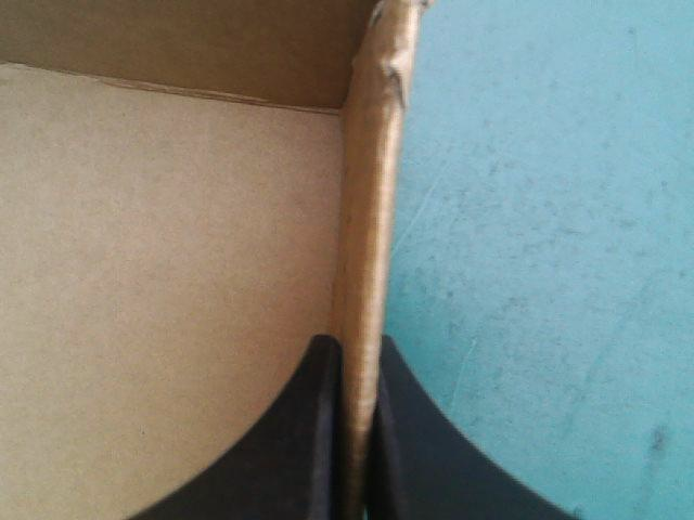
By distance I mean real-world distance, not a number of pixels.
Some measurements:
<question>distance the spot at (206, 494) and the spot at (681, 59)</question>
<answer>19.7 cm</answer>
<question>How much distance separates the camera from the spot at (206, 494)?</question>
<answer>6.4 cm</answer>
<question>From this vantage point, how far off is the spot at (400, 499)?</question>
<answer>6.3 cm</answer>
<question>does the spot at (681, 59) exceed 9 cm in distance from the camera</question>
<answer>yes</answer>
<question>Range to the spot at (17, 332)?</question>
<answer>16.6 cm</answer>
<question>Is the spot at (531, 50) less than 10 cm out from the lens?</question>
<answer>no</answer>
